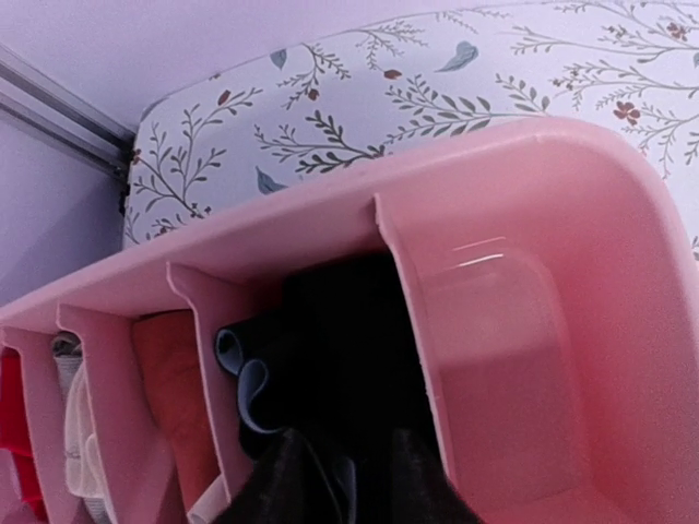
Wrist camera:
<question>Which side of the image, right or left, is farther from the pink tray at x=535, y=237?</question>
<answer>Left</answer>
<question>Were the divider at x=134, y=452 moved across to the gripper's other side, would it appear left of the gripper in the image?</question>
<answer>No</answer>
<question>With the camera turning leftward, would whatever is at the centre of the current view leave the shot earlier or later than the pink tray at x=535, y=237?</question>
<answer>Later</answer>
